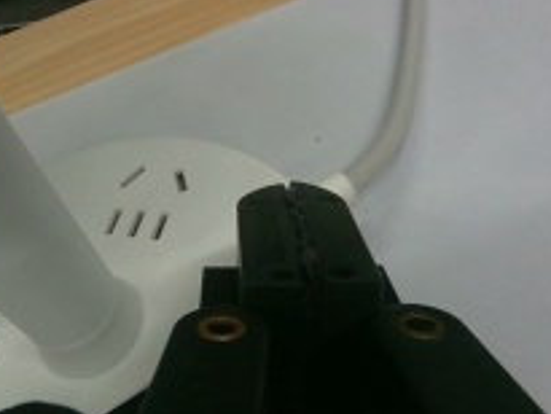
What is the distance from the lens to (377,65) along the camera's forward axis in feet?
0.661

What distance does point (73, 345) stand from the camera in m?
0.111

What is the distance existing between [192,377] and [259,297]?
0.056 feet

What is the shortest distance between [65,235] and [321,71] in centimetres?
12.9

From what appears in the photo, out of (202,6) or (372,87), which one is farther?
(202,6)

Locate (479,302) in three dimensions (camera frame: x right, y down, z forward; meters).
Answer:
(0.049, 0.023, 0.146)

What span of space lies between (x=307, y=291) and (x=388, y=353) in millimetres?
13

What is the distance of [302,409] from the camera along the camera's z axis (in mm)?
79

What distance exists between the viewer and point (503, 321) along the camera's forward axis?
0.142 m

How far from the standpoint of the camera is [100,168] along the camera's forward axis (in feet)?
0.504

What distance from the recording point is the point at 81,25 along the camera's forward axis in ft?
0.938

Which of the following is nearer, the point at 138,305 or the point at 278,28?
the point at 138,305

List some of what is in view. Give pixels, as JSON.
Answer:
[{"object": "white cable", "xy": [407, 55]}]

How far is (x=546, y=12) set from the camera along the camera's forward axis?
20.5 cm

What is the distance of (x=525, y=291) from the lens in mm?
146

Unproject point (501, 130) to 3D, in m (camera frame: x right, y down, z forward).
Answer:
(0.066, -0.022, 0.177)

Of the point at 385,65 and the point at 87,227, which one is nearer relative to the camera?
the point at 87,227

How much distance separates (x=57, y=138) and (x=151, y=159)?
0.075 metres
